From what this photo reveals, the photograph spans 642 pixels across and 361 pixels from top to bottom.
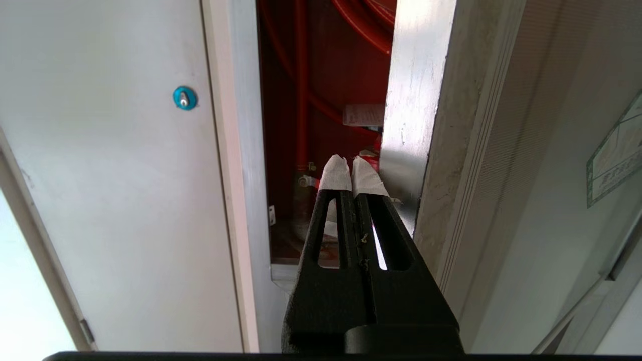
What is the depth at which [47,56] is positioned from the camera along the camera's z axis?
0.672 meters

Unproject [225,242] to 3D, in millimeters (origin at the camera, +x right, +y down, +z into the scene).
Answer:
(-262, 162, 872)

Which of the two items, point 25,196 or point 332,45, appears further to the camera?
point 25,196

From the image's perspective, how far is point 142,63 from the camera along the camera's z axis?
0.670m

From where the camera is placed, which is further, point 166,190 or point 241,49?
point 166,190

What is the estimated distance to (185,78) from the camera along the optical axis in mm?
679

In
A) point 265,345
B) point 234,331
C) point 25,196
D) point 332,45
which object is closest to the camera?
point 332,45

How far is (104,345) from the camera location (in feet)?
3.561

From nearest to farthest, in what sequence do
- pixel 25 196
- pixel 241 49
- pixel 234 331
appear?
pixel 241 49 → pixel 25 196 → pixel 234 331

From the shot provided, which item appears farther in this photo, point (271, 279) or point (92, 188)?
point (92, 188)

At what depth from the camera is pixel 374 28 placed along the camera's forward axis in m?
0.495

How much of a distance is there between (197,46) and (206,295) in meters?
0.694

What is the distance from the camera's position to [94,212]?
0.843 m

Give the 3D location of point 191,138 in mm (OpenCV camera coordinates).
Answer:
(-301, -101, 741)

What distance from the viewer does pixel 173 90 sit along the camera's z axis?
0.691m

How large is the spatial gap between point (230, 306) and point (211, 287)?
0.091 meters

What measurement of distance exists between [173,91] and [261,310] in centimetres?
49.8

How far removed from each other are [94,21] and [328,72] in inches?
18.96

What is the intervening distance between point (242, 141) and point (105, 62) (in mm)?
424

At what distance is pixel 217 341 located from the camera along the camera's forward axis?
3.468ft

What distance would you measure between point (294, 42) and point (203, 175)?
0.410 m

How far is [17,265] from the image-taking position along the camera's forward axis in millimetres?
907

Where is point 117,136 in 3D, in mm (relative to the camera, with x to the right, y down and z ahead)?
(-478, -107, 745)
